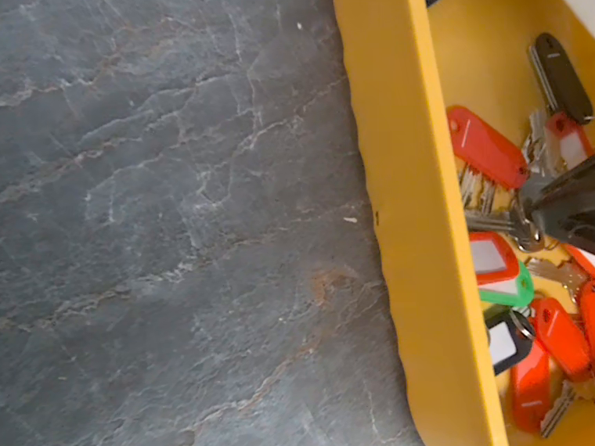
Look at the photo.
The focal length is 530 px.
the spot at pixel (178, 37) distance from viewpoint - 19 cm
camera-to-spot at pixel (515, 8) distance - 26 cm
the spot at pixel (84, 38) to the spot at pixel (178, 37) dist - 3 cm
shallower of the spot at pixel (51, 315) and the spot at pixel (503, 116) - The spot at pixel (51, 315)
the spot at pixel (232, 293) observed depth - 19 cm
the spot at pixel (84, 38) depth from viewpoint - 18 cm
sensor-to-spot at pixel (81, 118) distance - 18 cm
